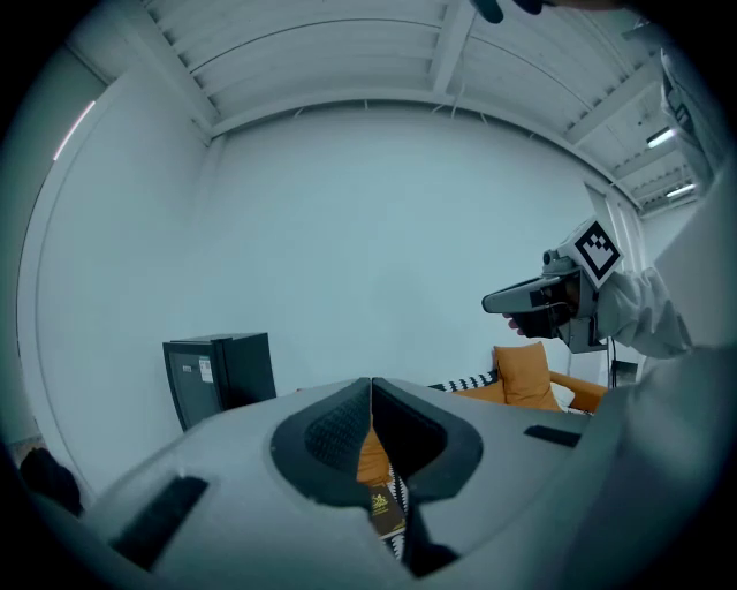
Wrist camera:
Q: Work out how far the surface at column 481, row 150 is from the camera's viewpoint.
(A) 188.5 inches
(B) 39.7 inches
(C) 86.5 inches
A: (B)
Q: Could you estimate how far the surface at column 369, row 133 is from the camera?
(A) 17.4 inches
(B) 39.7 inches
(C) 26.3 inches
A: (B)
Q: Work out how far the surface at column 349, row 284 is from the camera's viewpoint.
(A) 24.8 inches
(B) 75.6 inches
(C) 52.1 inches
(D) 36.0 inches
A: (D)
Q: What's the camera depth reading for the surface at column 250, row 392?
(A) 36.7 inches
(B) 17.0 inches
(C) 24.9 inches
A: (C)
